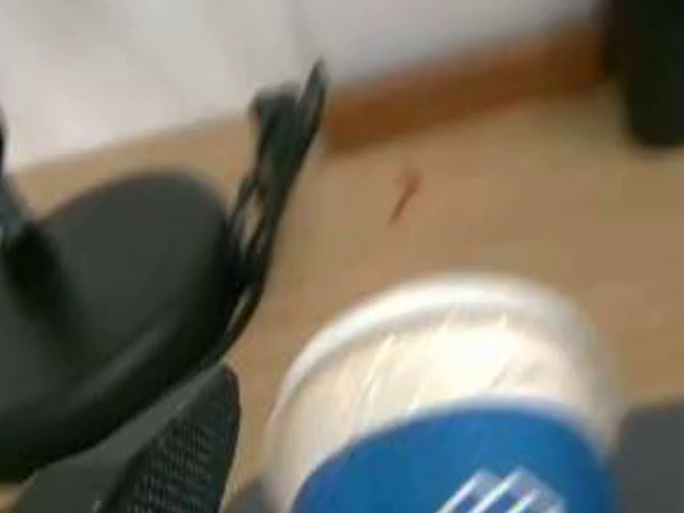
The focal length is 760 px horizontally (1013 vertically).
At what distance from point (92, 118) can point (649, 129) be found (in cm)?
33.8

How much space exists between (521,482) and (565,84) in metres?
0.281

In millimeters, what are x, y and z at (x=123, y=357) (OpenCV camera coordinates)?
(-93, 33, 351)

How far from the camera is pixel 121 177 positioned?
17.96 inches

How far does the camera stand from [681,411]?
247 millimetres

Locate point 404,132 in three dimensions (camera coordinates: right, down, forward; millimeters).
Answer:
(36, -52, 433)

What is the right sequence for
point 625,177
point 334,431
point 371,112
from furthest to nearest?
point 371,112
point 625,177
point 334,431

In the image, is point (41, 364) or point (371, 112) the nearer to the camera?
point (41, 364)

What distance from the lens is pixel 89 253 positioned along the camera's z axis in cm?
41.5

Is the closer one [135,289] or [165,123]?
[135,289]

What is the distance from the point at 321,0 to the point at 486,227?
0.427 feet

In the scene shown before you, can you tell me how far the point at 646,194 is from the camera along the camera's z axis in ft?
1.084

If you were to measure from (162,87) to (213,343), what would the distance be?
0.165 m

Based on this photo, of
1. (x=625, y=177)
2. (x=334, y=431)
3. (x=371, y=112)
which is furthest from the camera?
(x=371, y=112)

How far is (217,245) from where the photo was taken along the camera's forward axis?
1.275 feet

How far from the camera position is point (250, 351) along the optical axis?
36.2cm

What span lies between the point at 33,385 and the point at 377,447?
232mm

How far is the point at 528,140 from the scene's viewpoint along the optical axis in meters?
0.392

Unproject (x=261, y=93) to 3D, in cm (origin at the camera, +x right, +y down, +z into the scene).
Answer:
(-4.5, -7.1, 46.3)

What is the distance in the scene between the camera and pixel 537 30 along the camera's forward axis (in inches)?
15.23

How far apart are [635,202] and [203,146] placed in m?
0.263

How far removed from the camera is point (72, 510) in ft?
0.300

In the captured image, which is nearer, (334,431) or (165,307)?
(334,431)
